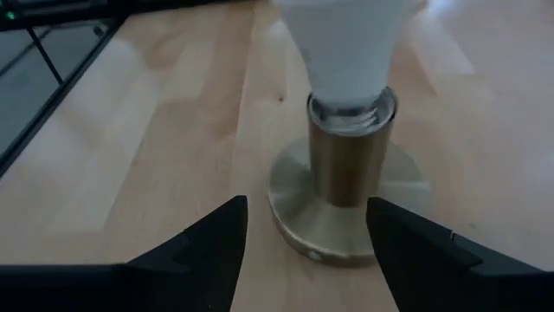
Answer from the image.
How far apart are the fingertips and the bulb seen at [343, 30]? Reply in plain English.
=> Measured at the fingertips, my distance to the bulb seen at [343, 30] is 0.06 metres.
